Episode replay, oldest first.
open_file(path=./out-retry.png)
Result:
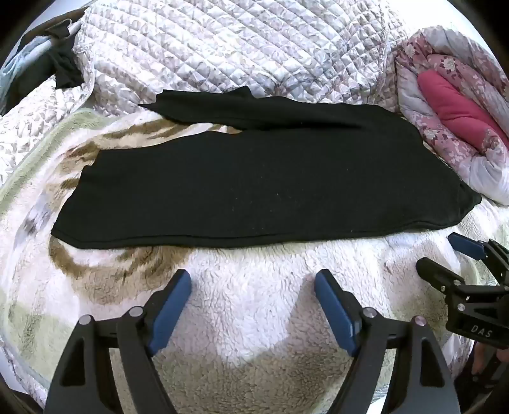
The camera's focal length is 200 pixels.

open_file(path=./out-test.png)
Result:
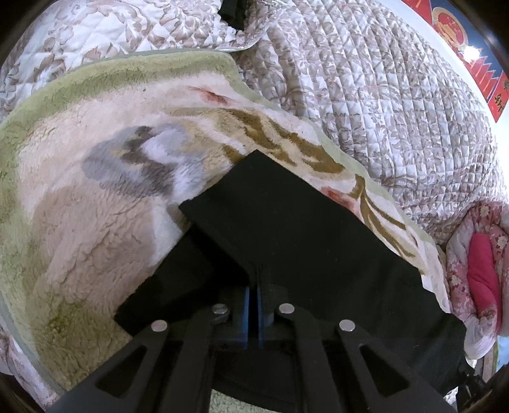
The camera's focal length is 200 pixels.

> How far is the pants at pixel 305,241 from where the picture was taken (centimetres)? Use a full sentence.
In camera coordinates, the pants at pixel 305,241 have a depth of 15.6 cm.
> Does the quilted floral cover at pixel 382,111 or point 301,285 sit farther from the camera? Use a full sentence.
Between the quilted floral cover at pixel 382,111 and point 301,285, the one lying at greater depth is the quilted floral cover at pixel 382,111.
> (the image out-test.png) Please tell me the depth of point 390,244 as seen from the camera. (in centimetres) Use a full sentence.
Point 390,244 lies at roughly 26.9 cm from the camera.
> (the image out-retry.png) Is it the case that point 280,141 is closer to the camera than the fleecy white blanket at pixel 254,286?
No
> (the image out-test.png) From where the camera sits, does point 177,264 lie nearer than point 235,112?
Yes
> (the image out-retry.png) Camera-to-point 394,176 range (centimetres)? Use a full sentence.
The estimated depth of point 394,176 from the camera is 18.0 cm.
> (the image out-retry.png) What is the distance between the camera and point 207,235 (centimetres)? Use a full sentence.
Point 207,235 has a depth from the camera of 13.3 cm.
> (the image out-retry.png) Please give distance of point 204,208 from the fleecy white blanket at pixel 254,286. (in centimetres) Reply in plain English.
Straight-line distance, point 204,208 to the fleecy white blanket at pixel 254,286: 7.1 cm.
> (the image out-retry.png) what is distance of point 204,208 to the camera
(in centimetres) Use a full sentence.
The range from the camera to point 204,208 is 14.8 cm.
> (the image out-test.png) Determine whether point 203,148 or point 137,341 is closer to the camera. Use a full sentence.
Of point 203,148 and point 137,341, the lower depth value goes to point 137,341.
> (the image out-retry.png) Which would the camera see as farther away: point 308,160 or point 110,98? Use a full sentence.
Of the two, point 308,160 and point 110,98, the farther is point 110,98.
